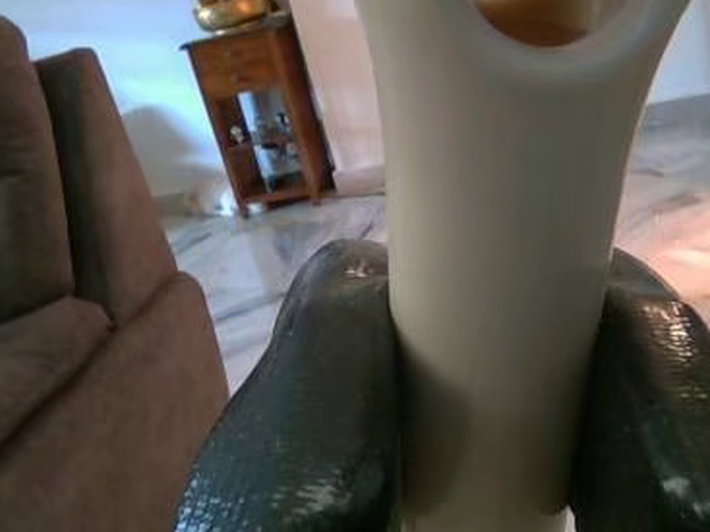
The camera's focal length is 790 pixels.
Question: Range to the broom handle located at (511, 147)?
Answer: 2.3 inches

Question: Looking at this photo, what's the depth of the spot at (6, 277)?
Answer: 39.7 inches

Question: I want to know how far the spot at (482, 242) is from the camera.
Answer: 2.5 inches

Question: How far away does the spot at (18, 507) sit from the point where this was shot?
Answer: 36.2 inches

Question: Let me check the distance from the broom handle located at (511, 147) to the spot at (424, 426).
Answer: 1.2 inches

